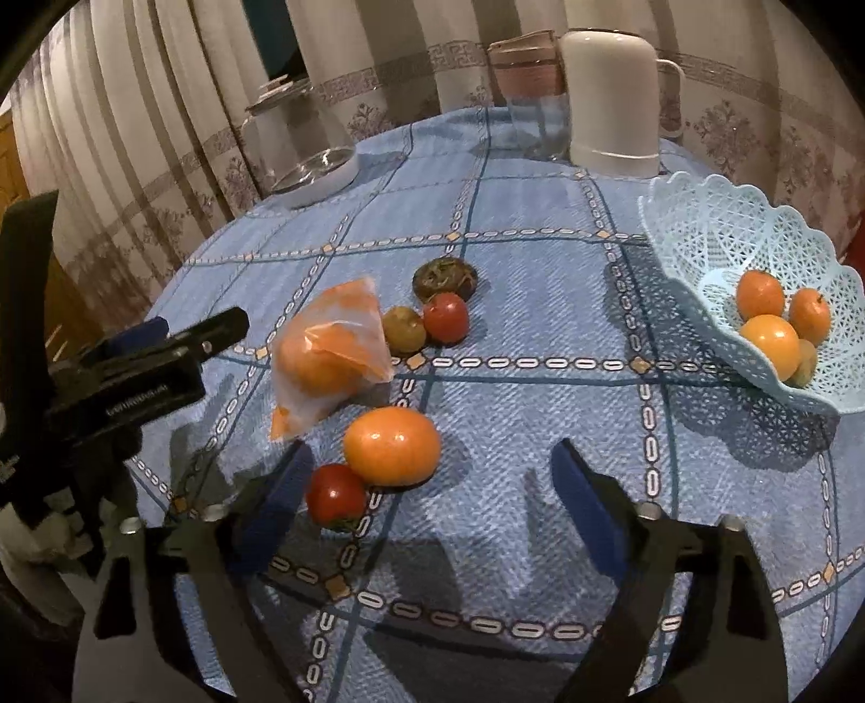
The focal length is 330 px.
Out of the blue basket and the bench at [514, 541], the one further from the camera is the blue basket.
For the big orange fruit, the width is 0.042 meters.
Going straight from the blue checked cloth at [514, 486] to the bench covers 0.024 meters.
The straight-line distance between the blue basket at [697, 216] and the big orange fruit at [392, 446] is 0.273 meters.
